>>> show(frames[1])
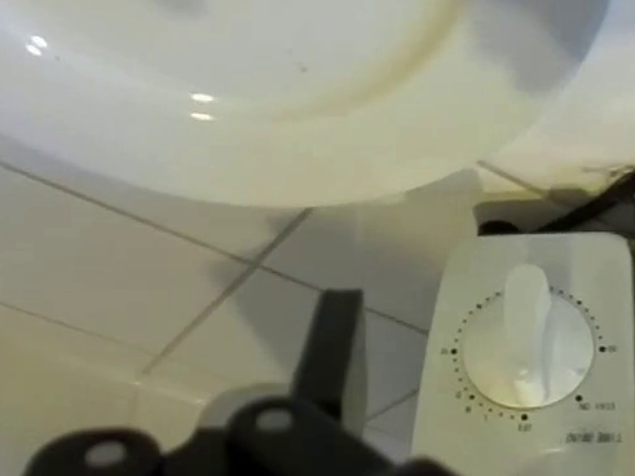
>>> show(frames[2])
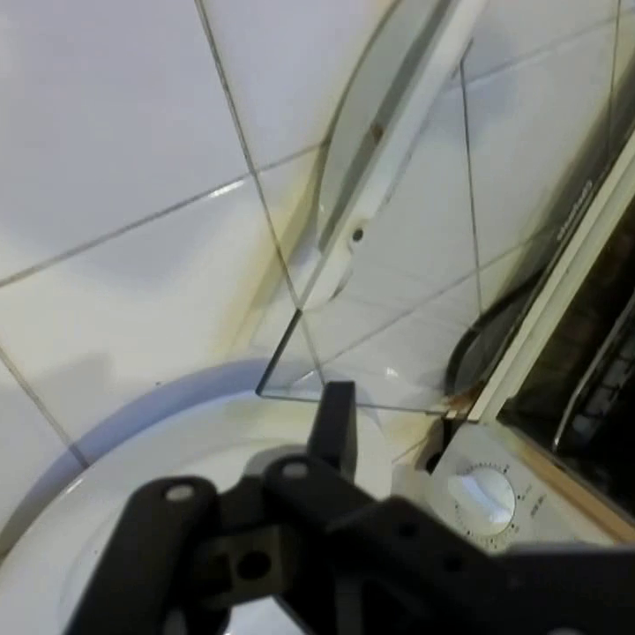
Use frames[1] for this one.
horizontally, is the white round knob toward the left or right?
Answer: right
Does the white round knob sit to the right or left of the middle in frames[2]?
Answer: right
